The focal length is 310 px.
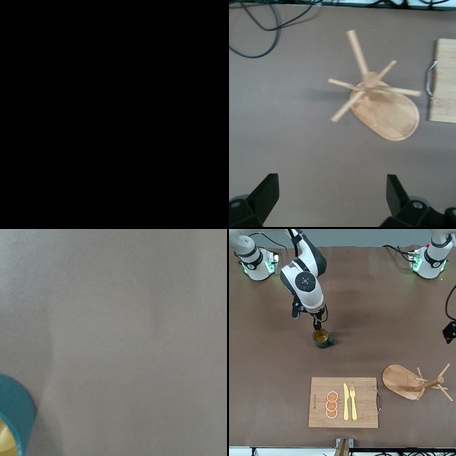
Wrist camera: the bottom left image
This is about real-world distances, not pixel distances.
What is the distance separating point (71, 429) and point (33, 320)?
9.9 centimetres

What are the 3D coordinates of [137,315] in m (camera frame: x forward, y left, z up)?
(0.265, -0.020, 0.023)

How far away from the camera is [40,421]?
0.842ft

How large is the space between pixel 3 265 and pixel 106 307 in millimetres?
90

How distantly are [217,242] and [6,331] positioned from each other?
19.7cm

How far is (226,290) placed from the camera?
27.6 centimetres

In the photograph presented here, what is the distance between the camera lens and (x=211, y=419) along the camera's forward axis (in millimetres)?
281

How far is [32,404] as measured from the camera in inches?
9.69

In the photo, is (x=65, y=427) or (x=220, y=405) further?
(x=220, y=405)

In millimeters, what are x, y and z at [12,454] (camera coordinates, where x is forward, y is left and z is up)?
(242, 84, -92)

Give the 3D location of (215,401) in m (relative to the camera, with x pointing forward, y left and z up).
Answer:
(0.280, -0.094, -0.055)

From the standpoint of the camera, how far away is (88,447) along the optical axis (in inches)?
10.40

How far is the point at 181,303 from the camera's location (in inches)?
10.65

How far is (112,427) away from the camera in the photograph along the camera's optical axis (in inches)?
10.50

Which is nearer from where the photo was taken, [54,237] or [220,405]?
[54,237]

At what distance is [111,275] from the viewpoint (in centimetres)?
26.1

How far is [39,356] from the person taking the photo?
0.254 meters

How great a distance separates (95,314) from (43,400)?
8.6 cm

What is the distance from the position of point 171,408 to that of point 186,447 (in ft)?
0.135

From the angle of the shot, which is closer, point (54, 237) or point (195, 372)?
point (54, 237)

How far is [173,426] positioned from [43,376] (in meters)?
0.125
